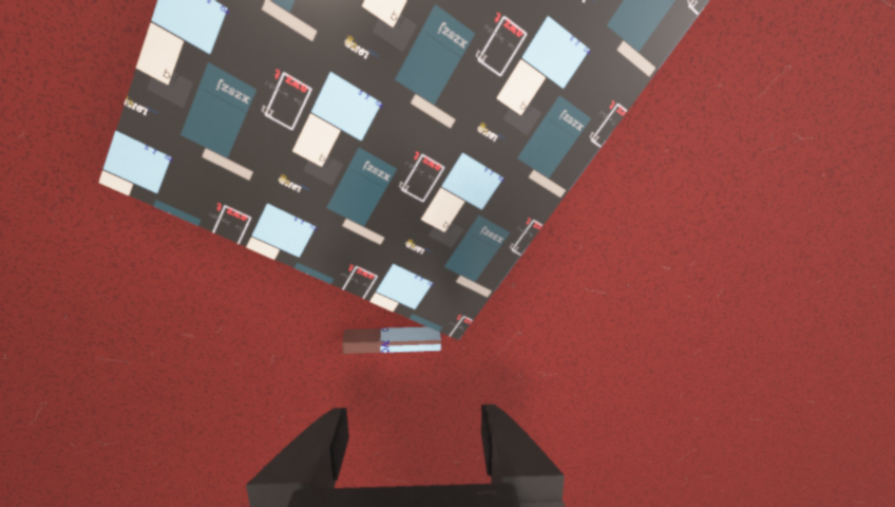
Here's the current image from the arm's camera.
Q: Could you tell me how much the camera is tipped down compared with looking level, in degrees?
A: 63
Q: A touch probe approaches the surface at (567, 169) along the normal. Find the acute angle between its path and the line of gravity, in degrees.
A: 0
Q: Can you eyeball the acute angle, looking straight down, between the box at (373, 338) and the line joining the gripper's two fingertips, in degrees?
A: 3
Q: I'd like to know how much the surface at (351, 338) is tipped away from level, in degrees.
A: 88
